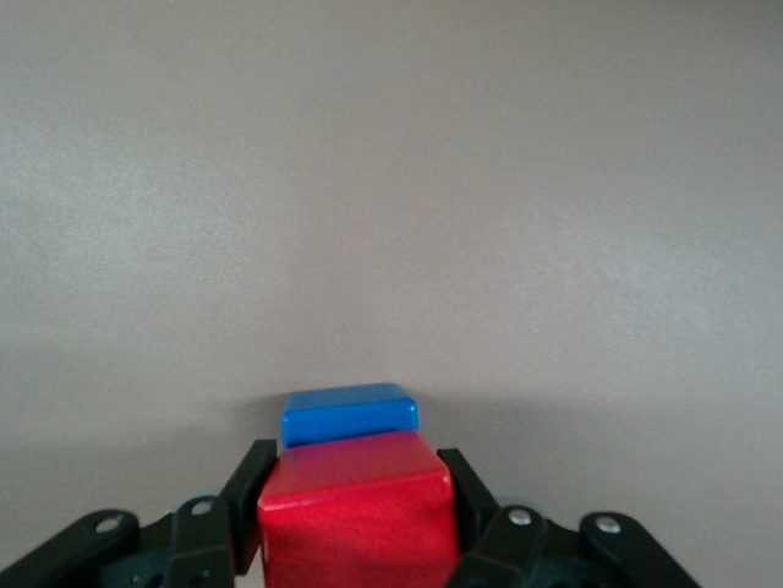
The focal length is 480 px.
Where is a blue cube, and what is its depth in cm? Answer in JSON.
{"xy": [349, 414], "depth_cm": 17.1}
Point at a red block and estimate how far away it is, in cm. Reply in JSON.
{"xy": [359, 515], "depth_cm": 12.6}
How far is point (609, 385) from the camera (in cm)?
23.8
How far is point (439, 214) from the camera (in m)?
0.227
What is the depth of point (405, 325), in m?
0.222
